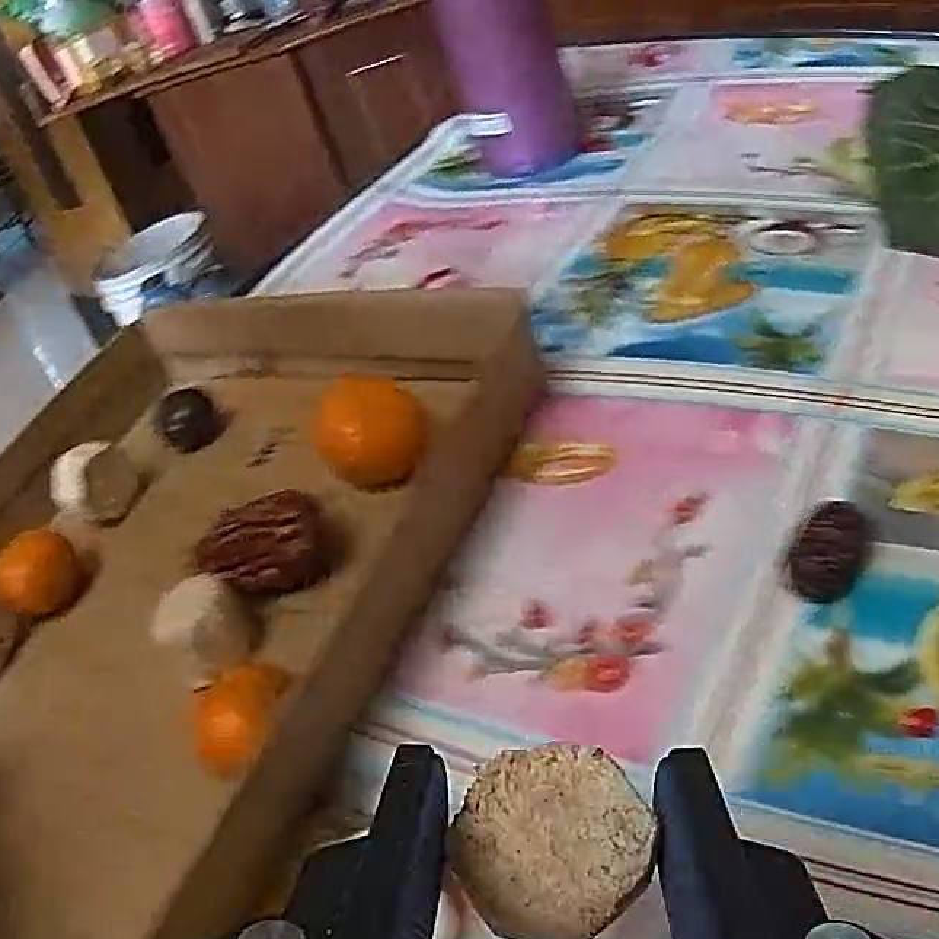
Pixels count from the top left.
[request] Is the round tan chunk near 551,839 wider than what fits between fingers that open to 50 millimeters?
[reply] No.
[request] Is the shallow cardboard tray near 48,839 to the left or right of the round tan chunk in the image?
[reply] Left.
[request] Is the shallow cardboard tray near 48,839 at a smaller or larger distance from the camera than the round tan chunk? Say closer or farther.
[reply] Farther.
